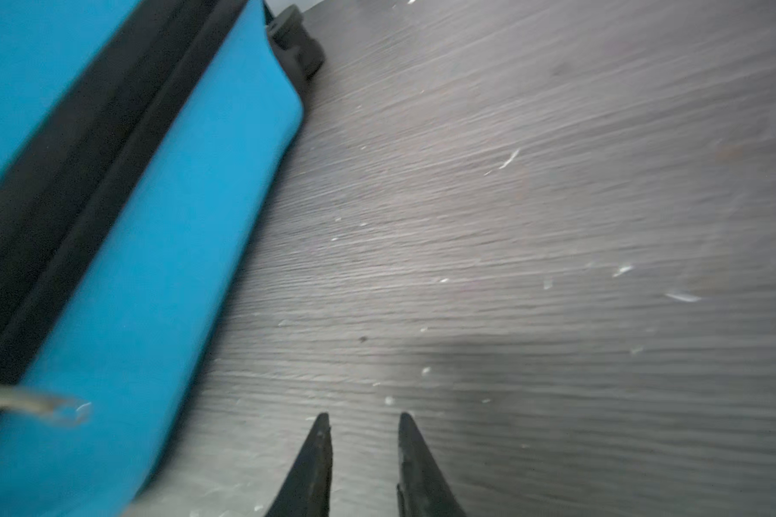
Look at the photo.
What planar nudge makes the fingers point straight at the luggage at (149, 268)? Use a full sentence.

Lining the jaws up with the luggage at (149, 268) requires a translation of 11.2 centimeters to the left and 1.5 centimeters up.

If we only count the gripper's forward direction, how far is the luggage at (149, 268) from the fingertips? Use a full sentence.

The fingertips would draw level with the luggage at (149, 268) after a forward move of 7.4 centimeters.

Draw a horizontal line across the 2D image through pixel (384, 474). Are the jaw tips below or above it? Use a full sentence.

In the 2D image, the jaw tips are above pixel (384, 474).

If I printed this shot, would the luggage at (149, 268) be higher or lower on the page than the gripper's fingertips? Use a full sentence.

In the shot, the luggage at (149, 268) appears higher than the gripper's fingertips.

